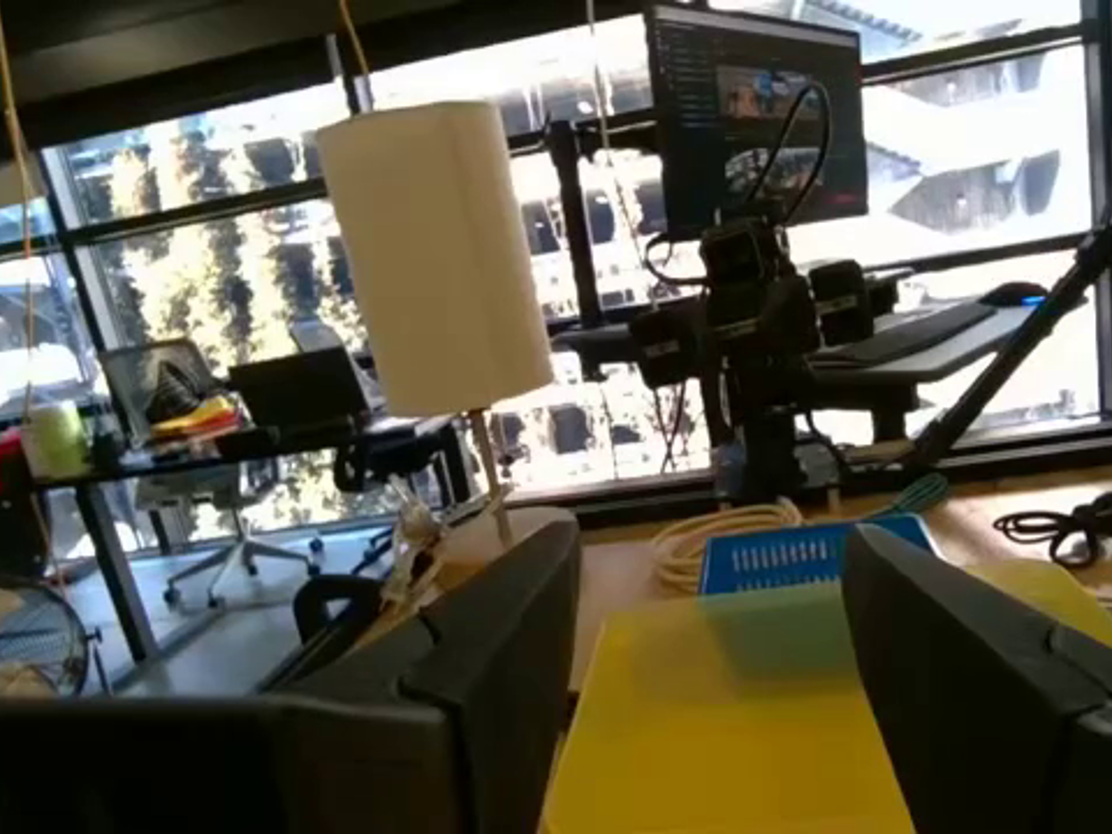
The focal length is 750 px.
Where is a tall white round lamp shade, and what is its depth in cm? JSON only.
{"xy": [429, 216], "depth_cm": 59.1}
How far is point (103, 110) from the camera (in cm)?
333.3
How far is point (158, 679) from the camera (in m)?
2.58
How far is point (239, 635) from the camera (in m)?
2.83
